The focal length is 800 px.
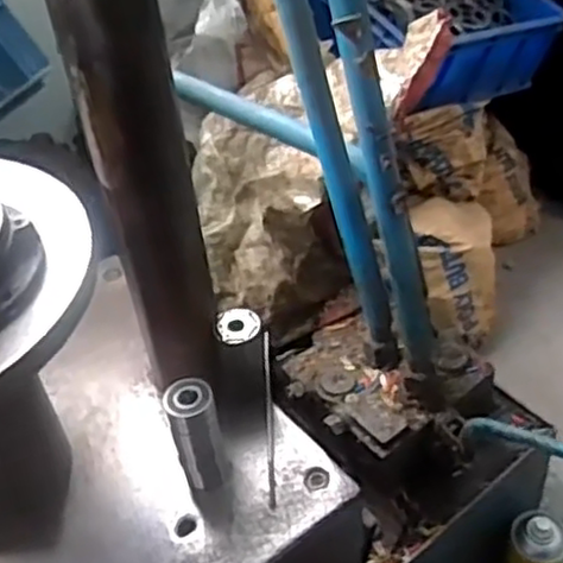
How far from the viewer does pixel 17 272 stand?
487 millimetres

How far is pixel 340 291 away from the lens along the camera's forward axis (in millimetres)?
887

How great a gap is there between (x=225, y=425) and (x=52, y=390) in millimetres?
161

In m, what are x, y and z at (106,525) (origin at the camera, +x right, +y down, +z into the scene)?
(-0.129, 0.181, 0.603)

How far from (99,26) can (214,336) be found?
0.872 ft

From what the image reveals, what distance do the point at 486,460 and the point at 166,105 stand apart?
1.659ft

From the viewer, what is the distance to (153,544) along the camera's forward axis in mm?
590

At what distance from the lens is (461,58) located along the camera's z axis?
1.19 metres

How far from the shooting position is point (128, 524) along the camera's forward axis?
60.4 centimetres

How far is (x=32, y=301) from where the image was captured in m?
0.48

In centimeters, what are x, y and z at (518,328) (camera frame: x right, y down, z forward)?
(41.7, 8.2, 137.0)

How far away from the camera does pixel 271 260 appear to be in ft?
2.77

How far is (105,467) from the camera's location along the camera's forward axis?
641 mm

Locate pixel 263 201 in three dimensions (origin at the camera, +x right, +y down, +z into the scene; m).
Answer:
(-0.018, -0.087, 0.860)

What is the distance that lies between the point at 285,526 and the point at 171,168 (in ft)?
0.89

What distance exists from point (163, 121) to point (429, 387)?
382mm

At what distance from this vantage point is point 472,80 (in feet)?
4.09
